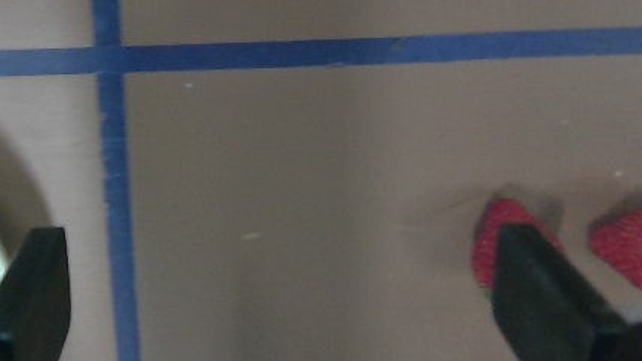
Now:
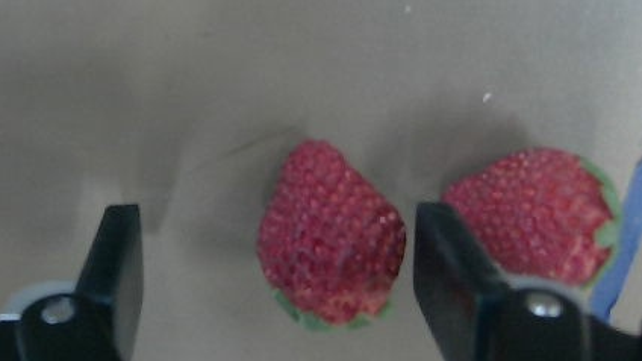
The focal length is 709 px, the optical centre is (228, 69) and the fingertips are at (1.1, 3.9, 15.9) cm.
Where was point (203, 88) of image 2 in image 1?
[439, 167]
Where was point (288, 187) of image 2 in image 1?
[489, 227]
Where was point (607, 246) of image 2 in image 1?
out of view
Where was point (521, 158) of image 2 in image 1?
[641, 213]
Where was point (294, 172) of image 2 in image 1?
[493, 218]
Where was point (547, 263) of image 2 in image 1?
out of view
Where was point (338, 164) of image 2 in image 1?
[521, 214]
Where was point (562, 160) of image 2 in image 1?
out of view
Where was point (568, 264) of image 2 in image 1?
out of view
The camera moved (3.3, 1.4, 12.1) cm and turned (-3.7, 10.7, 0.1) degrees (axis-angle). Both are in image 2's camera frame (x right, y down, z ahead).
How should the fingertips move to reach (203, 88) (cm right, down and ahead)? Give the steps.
Same point in image 1: (439, 167)
Lens distortion: small
With the camera's turn undone = (439, 167) rotated by (3.7, -10.7, -0.1) degrees = (300, 118)
Disparity in x = 300 - 203 = 97 px
Pixels from centre = 300 - 228 = 72 px
Depth = (focal length · move right - pixels from centre · move ahead) / disparity = (709 · 3.3 - 72 · 12.1) / 97 = (2339.7 - 871.2) / 97 = 1468.5 / 97 = 15.1 cm
Right of the camera = (x - centre x) · depth / focal length = (203 - 228) · 15.1 / 709 = -0.5 cm
Down from the camera = (y - centre y) · depth / focal length = (88 - 69) · 15.1 / 709 = 0.4 cm
From the fingertips = (right, down, depth) - fingertips = (-0.5, 0.4, 15.1) - (1.1, 3.9, 15.9) = (-1.6, -3.5, -0.8) cm
Between the fingers? no
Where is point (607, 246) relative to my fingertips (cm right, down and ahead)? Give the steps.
Same point in image 1: out of view, so can't triangulate
Depth ≈ 14.9 cm
Right of the camera = (x - centre x) · depth / focal length = (607 - 228) · 14.9 / 709 = 8.0 cm
Down from the camera = (y - centre y) · depth / focal length = (246 - 69) · 14.9 / 709 = 3.7 cm
From the fingertips = (right, down, depth) - fingertips = (8.0, 3.7, 14.9) - (1.1, 3.9, 15.9) = (6.9, -0.2, -1.0) cm
Between the fingers? no
